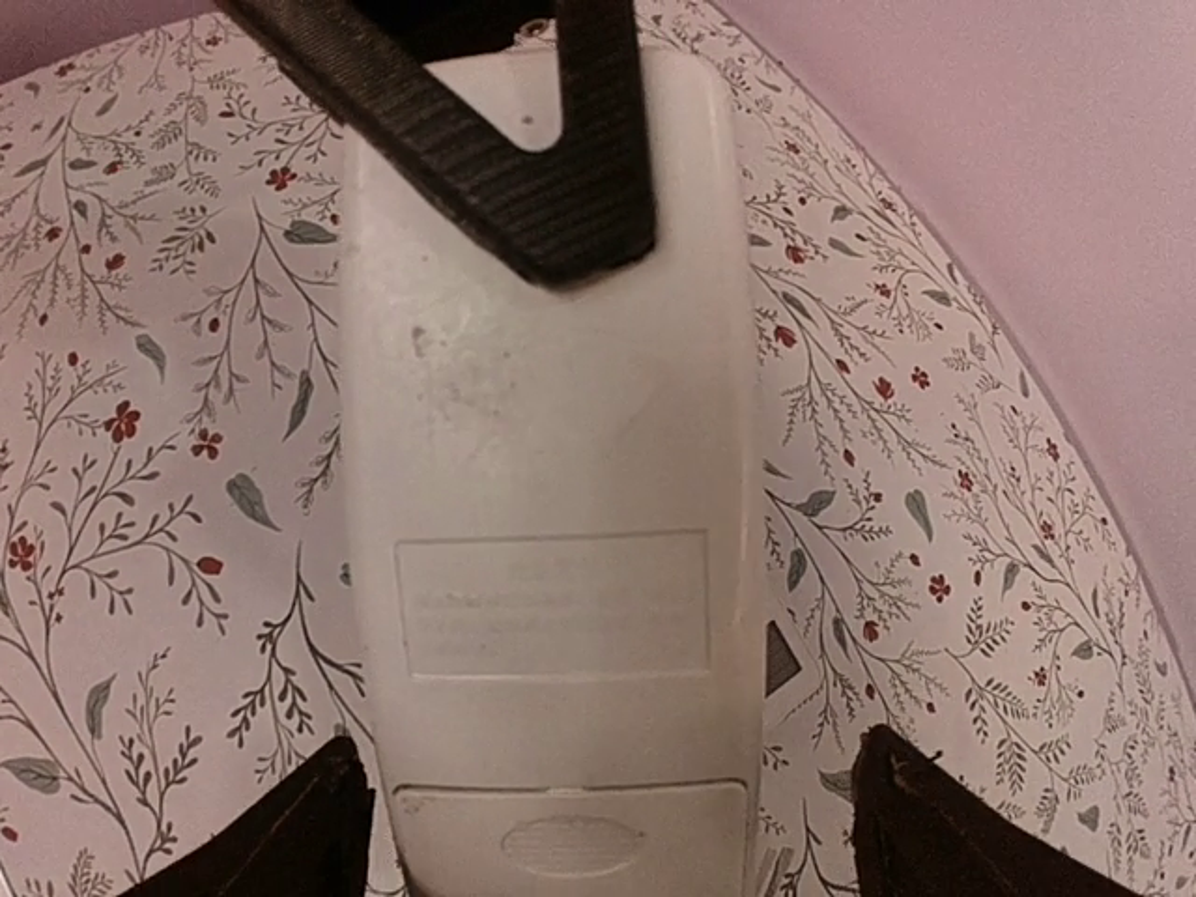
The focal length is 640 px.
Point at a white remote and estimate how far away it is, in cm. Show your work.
Location: (554, 466)
Endpoints: (349, 489), (759, 470)
Size in the image = √((759 - 349)² + (489 - 470)²) = 410 px
Physical size ≈ 5.0 cm
Depth = focal length · physical size / size in the image = 640 · 5.0 / 410 = 7.8 cm
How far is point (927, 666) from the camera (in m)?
0.30
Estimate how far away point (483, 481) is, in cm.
7.3
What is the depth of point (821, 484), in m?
0.32
